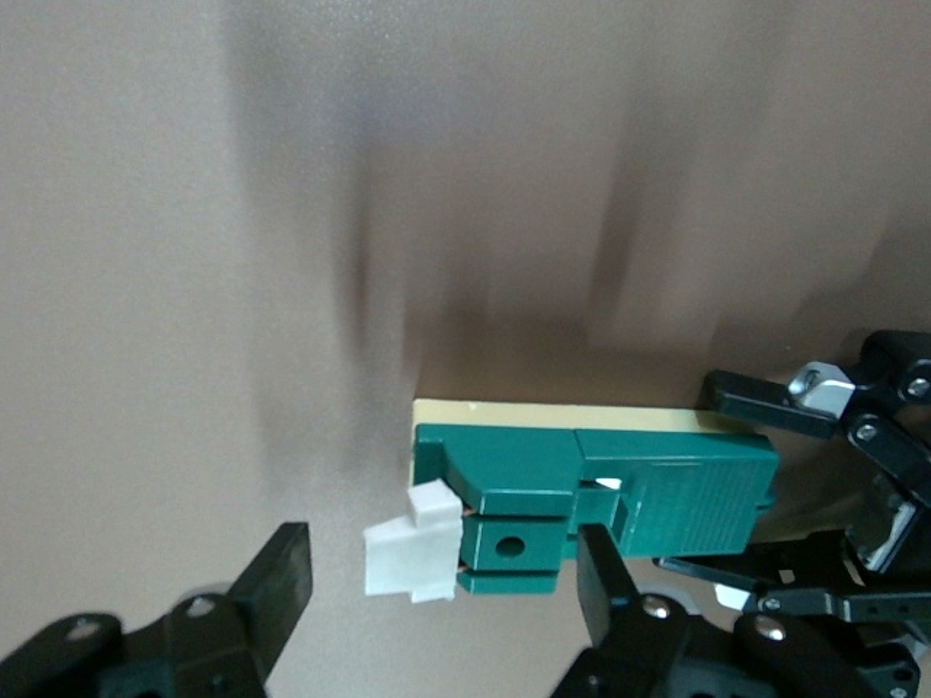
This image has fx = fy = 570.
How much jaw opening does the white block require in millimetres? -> 27 millimeters
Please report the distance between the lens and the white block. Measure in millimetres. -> 157 millimeters
